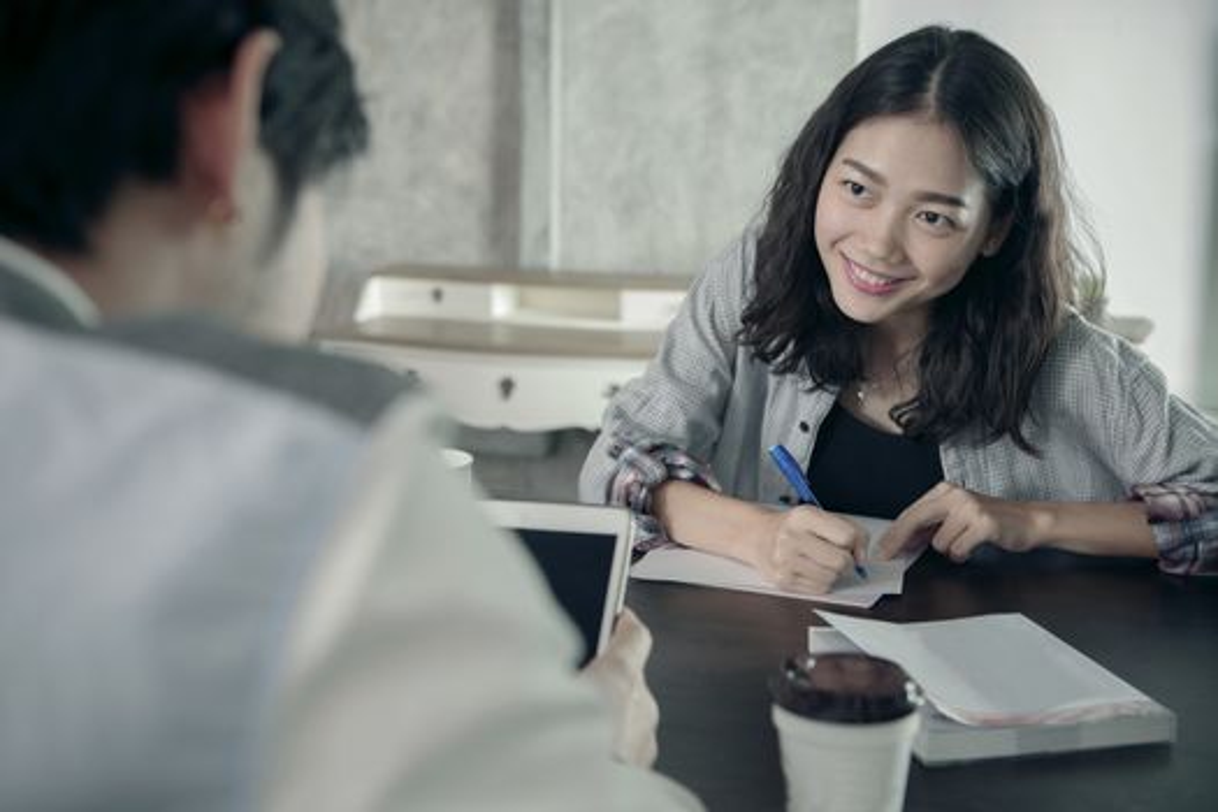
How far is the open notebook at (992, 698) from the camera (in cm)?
110.4
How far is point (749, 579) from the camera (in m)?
1.441
